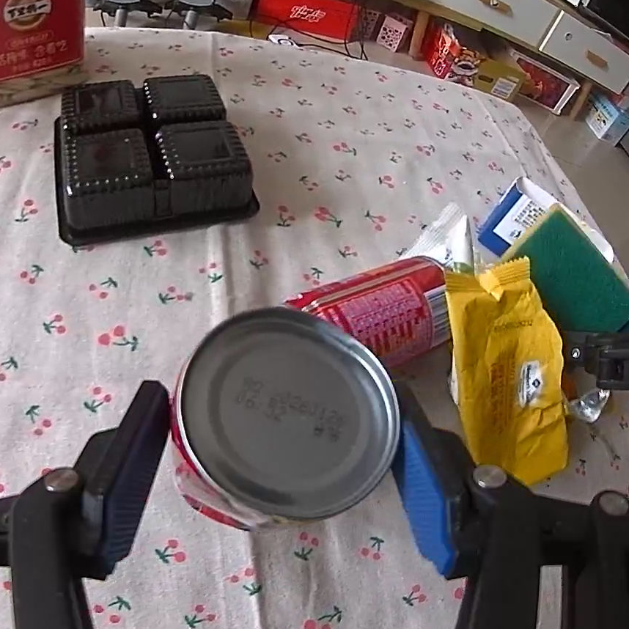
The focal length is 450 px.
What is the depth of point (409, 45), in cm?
118.9
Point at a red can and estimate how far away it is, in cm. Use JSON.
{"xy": [394, 304], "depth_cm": 19.4}
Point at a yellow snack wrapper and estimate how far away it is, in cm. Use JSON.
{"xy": [509, 350], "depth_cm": 18.7}
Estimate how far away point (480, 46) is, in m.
1.162
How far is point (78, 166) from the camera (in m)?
0.212
